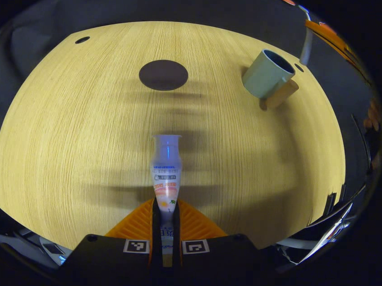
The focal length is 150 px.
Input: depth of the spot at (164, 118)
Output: About 7 inches
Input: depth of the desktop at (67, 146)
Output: About 6 inches
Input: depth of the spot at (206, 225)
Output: About 4 inches
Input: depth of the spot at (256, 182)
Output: About 7 inches
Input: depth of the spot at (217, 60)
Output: About 10 inches
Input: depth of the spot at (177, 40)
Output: About 10 inches
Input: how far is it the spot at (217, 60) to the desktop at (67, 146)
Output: About 12 inches
